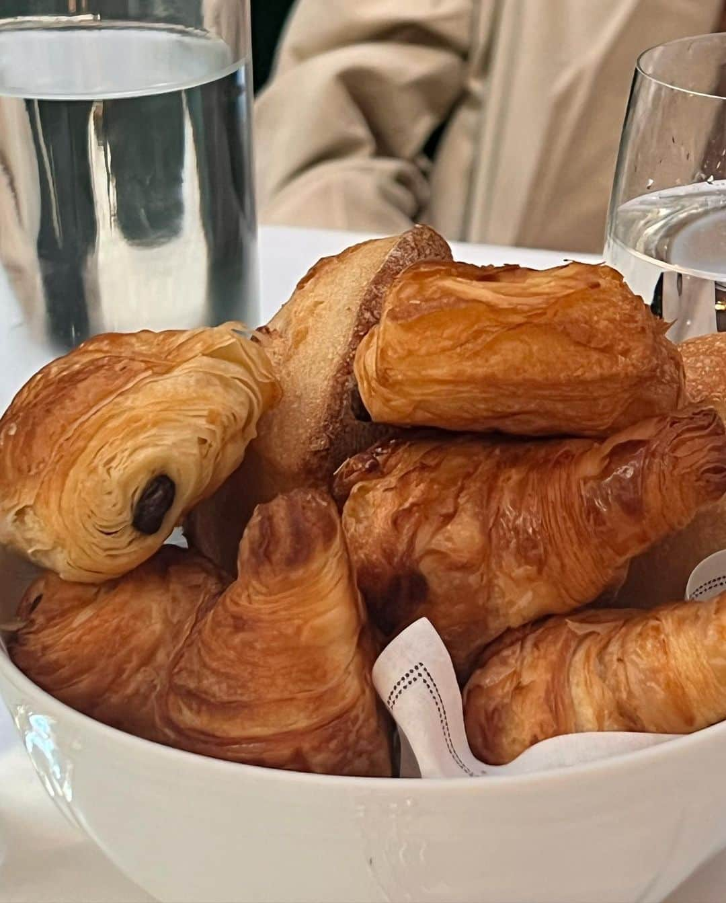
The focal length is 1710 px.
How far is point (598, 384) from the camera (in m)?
0.436
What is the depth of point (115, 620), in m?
0.441
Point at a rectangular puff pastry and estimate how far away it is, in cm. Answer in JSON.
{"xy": [517, 351], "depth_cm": 43.4}
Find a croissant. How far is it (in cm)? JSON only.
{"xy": [224, 647], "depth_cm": 41.4}
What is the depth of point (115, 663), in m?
0.438
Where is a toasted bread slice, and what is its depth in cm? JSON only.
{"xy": [313, 386], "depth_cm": 49.0}
